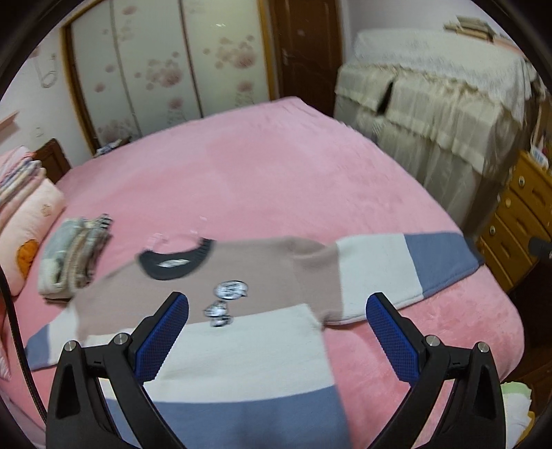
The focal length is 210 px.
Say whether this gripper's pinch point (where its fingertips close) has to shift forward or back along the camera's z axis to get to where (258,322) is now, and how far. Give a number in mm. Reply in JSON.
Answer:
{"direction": "forward", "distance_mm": 156}

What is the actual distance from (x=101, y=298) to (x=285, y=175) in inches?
21.19

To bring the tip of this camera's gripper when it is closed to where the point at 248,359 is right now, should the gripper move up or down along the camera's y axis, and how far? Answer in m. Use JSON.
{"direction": "down", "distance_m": 0.132}

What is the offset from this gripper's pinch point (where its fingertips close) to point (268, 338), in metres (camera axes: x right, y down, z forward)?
(-0.008, 0.109, 0.138)

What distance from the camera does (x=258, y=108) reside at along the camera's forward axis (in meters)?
1.172

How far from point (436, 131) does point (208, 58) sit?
1.880m

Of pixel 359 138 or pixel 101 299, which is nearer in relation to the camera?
pixel 101 299

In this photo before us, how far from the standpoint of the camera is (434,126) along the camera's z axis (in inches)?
27.61

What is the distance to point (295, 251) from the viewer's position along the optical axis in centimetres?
36.5

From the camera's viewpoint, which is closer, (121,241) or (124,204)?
(121,241)

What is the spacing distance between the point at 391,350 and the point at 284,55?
9.352 ft

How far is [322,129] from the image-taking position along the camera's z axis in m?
0.752

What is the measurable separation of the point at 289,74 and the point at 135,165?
7.308ft

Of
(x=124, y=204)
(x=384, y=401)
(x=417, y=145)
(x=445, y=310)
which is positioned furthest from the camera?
(x=417, y=145)

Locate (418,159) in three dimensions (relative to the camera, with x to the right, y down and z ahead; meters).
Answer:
(0.753, -0.394, 0.874)

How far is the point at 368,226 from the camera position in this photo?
38.9cm

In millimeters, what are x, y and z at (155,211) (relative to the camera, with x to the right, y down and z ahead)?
(-332, -65, 523)

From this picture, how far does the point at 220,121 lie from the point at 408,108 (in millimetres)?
1061

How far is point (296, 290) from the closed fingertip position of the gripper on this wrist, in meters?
0.198

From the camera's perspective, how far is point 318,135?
0.717 m

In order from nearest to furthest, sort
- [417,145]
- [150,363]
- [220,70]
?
[150,363], [417,145], [220,70]

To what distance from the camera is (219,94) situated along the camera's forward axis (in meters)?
1.653

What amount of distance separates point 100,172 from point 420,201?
1.541m

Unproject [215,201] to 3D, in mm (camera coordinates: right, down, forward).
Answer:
(-145, -80, 505)

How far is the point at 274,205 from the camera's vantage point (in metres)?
0.467

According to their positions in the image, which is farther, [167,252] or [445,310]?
[167,252]

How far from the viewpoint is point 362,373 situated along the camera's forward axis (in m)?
0.223
